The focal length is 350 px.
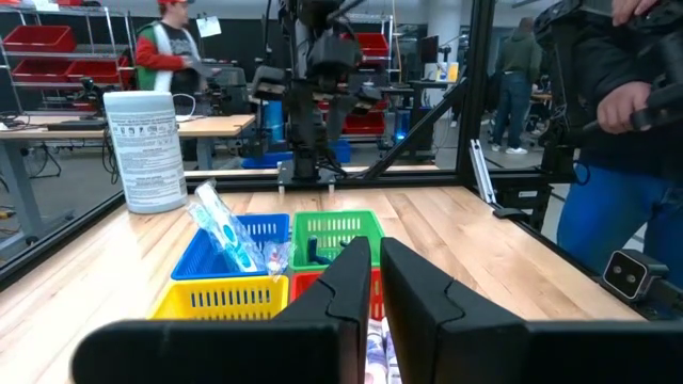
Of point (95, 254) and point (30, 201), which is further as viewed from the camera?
point (30, 201)

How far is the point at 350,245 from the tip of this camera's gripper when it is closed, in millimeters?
15

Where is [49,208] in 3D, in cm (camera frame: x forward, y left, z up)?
(274.2, 236.5, -10.1)

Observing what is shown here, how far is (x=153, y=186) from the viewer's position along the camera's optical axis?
61.4 cm

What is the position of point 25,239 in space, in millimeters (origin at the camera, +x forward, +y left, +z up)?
(2311, 2157, -294)

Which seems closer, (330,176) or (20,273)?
(20,273)

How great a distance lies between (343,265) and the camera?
8.4 centimetres

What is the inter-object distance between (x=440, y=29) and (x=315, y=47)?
4.14m

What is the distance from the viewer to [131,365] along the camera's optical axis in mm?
35

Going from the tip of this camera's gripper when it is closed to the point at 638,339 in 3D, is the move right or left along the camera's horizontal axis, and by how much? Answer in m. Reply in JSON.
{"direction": "right", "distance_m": 0.019}

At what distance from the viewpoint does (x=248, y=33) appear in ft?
12.99

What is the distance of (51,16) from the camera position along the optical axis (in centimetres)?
356.7

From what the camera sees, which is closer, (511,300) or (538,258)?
(511,300)

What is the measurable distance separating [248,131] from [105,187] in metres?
1.69

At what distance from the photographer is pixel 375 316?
0.35m

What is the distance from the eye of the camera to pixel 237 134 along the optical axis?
1.92 metres

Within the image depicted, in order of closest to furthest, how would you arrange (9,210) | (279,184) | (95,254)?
(95,254), (279,184), (9,210)

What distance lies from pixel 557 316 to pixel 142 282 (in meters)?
0.48

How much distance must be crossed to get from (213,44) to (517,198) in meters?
4.03

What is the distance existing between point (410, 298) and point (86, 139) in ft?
7.22

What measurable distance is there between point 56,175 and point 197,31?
6.990 feet

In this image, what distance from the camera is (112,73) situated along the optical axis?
3.55 m

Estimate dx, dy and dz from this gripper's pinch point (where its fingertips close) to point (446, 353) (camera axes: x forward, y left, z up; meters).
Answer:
(-0.053, -0.007, -0.007)

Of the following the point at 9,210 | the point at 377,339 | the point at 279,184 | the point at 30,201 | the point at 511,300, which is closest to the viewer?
the point at 377,339

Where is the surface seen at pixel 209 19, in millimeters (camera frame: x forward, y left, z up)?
(3823, 1501, 1965)

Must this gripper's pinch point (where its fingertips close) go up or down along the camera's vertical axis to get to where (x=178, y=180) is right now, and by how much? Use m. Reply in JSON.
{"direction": "up", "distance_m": 0.048}

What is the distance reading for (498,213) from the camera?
0.63 m
